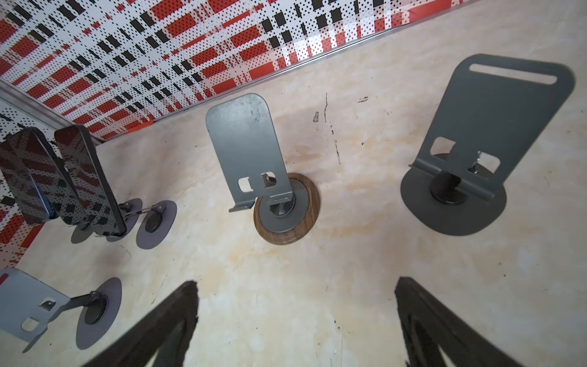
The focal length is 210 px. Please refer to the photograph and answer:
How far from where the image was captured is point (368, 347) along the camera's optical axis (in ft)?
0.572

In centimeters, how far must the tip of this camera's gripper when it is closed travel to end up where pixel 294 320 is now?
13.9

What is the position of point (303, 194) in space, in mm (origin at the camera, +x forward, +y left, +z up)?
(261, -8, -19)

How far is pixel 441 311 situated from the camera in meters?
0.071

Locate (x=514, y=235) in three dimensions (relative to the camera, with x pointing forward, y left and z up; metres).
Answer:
(0.174, -0.184, -0.045)

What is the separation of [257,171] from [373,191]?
0.134 meters

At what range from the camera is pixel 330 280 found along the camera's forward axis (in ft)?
0.693

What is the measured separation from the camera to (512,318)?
0.497 ft

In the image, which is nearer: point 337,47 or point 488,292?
point 488,292

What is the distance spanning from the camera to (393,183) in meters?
0.235

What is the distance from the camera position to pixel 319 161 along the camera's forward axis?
0.290 meters

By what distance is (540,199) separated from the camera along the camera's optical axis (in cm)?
17.8

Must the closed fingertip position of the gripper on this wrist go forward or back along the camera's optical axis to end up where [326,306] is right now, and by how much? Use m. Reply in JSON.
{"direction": "forward", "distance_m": 0.107}

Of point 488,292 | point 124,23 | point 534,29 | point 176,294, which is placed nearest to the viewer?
point 176,294

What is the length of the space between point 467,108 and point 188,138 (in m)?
0.485

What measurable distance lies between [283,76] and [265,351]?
428 millimetres

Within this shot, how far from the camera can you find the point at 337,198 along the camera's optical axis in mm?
252

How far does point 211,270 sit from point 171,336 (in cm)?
20.8

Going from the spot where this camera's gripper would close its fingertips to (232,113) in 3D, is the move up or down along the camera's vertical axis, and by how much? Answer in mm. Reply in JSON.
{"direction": "up", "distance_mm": 108}

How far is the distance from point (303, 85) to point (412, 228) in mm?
301

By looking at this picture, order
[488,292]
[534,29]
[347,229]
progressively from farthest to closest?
[534,29] → [347,229] → [488,292]

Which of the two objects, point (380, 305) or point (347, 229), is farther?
point (347, 229)

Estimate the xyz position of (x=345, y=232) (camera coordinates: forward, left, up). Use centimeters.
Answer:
(22.8, -5.4, -5.6)

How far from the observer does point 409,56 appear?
0.323 metres

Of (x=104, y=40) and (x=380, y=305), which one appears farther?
(x=104, y=40)

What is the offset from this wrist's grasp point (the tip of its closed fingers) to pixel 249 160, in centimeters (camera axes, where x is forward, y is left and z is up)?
(11.2, 4.7, 6.8)

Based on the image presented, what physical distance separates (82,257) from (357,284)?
0.517 metres
